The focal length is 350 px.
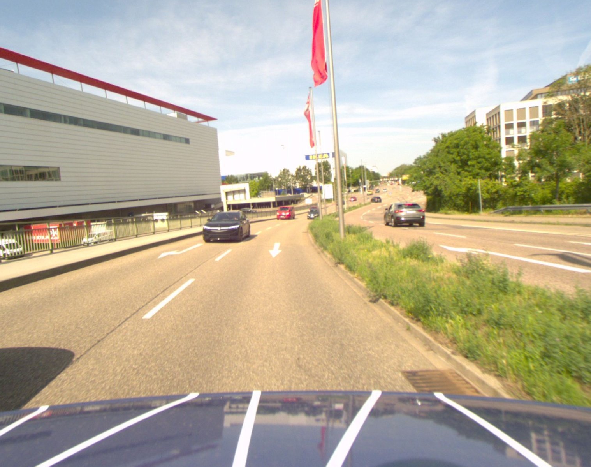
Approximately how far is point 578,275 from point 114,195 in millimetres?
75715

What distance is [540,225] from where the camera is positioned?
2175 centimetres

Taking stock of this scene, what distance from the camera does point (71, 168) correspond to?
2332 inches

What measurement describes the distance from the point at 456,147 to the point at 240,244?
160 feet

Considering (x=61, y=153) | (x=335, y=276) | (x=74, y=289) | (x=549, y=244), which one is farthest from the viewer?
(x=61, y=153)

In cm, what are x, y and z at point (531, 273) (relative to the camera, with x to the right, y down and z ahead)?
(481, 80, 802)

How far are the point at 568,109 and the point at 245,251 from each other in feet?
168

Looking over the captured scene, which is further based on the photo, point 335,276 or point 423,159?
point 423,159

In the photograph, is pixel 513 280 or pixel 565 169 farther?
pixel 565 169

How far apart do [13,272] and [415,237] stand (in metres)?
15.7

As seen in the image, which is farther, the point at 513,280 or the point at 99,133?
the point at 99,133

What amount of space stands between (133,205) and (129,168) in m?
11.0

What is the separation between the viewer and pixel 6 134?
48.1m

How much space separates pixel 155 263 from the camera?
11372 millimetres

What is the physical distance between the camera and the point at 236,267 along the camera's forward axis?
33.9ft

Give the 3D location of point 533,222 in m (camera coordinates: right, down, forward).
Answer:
(14.75, -0.74, 24.19)

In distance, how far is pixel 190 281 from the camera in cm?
835

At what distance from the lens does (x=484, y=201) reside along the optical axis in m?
43.5

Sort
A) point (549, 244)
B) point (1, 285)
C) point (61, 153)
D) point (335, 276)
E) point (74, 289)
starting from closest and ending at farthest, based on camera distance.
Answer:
1. point (1, 285)
2. point (74, 289)
3. point (335, 276)
4. point (549, 244)
5. point (61, 153)

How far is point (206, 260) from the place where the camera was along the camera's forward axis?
11.8 meters

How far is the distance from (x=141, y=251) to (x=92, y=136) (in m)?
63.2

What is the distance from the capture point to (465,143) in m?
54.4

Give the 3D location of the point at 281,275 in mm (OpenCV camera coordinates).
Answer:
(-465, 1124, 9674)
